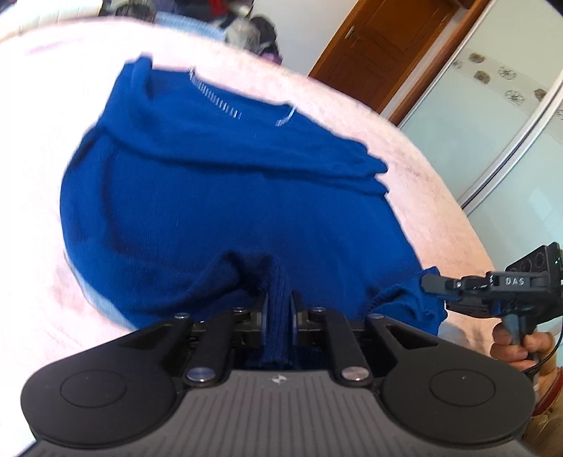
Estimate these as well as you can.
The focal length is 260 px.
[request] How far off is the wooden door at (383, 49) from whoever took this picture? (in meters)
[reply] ~2.013 meters
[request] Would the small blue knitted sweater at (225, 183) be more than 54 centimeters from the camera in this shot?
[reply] No
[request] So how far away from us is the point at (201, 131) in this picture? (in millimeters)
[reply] ~242 millimeters
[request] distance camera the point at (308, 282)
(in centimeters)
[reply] ~20.7 centimeters
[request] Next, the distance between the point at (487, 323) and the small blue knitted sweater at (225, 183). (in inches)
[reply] ~19.1 inches
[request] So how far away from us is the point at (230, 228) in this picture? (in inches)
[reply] ~8.0 inches
